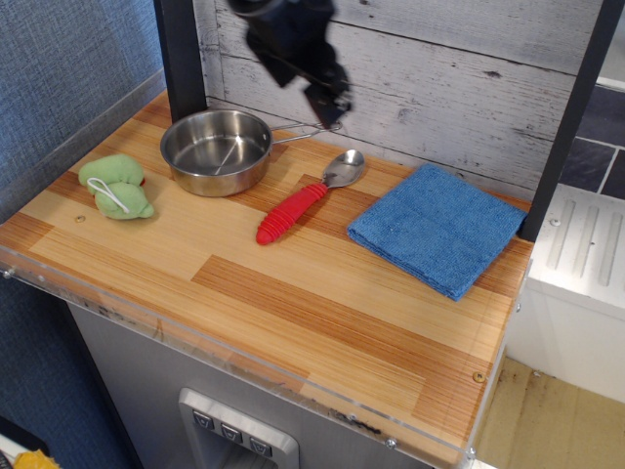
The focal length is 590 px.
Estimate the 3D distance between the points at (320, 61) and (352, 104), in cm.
5.5
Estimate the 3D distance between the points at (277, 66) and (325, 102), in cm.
6.9
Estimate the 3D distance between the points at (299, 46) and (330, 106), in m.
0.05
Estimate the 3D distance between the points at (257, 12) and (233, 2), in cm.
1.7
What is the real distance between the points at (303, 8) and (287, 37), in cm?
1.9
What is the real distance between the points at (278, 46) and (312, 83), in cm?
3.1
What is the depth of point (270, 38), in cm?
35.7
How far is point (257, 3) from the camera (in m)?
0.33
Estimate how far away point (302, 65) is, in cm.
36.4
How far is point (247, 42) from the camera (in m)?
0.41
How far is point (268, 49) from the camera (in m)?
0.38
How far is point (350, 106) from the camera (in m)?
0.42
